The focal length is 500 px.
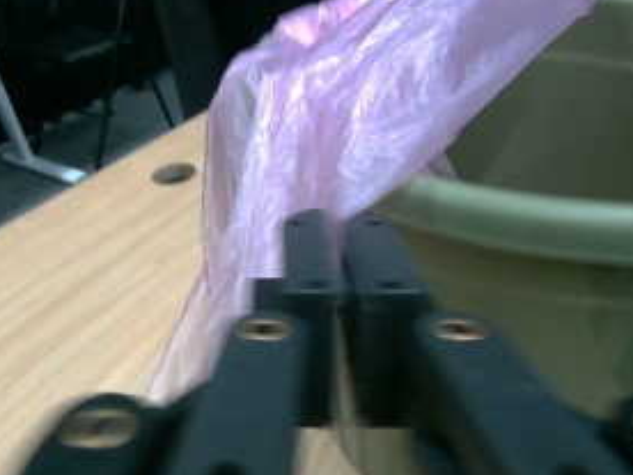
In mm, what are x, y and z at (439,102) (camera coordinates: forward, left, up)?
(137, -33, 37)

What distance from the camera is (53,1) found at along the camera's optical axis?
6.706 feet

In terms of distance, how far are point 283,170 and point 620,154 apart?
8.20 inches

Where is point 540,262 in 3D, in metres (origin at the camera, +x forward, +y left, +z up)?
(0.119, -0.052, -0.006)

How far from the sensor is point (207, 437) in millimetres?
53

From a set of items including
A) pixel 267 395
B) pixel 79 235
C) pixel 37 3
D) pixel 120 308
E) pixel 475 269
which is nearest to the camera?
pixel 267 395

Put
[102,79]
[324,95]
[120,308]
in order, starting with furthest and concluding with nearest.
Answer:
[102,79]
[120,308]
[324,95]

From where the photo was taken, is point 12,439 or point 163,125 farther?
point 163,125

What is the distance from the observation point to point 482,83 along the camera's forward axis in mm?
148

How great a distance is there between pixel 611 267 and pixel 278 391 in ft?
0.297

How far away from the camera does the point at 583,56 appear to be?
26.4cm

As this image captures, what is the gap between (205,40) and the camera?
1483 mm

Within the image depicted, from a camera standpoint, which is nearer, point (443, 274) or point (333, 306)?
point (333, 306)

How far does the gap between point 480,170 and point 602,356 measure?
7.33 inches

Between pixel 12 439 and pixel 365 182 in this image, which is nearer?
pixel 365 182

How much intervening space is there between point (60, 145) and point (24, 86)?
284 millimetres

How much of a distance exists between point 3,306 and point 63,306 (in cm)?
5.1

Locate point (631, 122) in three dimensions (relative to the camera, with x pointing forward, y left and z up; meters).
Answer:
(0.256, -0.157, 0.057)

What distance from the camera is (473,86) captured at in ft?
0.479

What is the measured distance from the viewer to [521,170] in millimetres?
296

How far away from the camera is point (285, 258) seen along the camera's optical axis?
3.59 inches

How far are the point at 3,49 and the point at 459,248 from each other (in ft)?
7.723

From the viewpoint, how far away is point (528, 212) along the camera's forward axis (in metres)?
0.108
